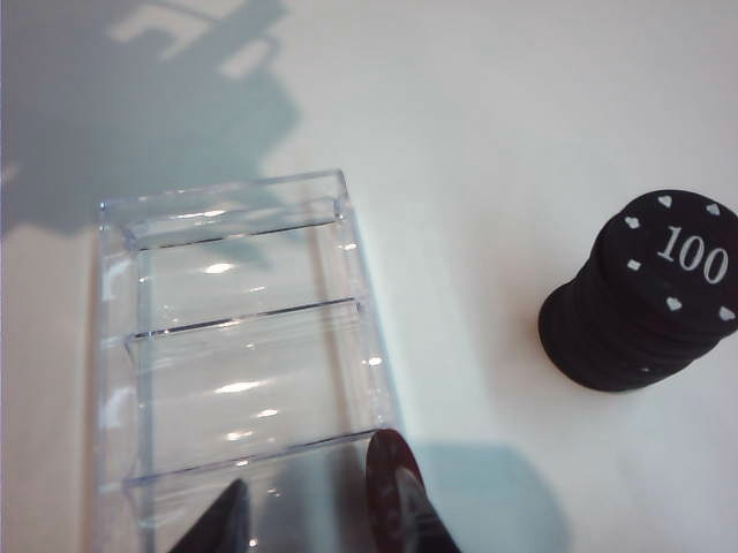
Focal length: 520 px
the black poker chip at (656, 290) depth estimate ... 12.2 cm
